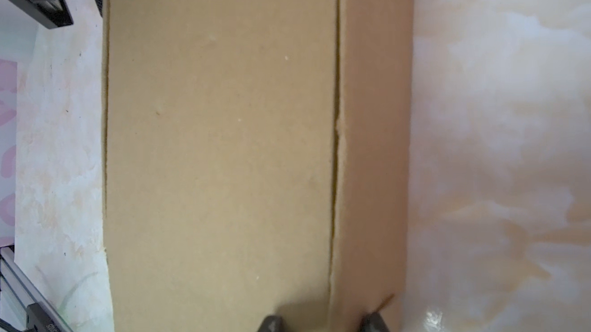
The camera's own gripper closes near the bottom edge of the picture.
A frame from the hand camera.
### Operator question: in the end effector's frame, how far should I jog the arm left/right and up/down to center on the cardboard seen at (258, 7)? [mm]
Shift 19 mm to the left and 84 mm up.

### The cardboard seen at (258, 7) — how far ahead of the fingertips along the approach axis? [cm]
The cardboard seen at (258, 7) is 4.7 cm ahead.

